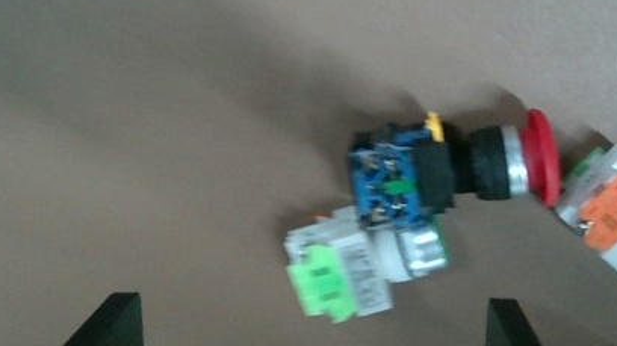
Which side of the red-capped switch at (461, 171) do I nudge, right or left, so it ends up farther from the middle of the image?
A) left B) right
Answer: A)
In the picture, if the green button at (345, 271) slid a little to the right, would the sideways gap between the green button at (345, 271) and the red-capped switch at (461, 171) widen?
A) no B) yes
Answer: A)
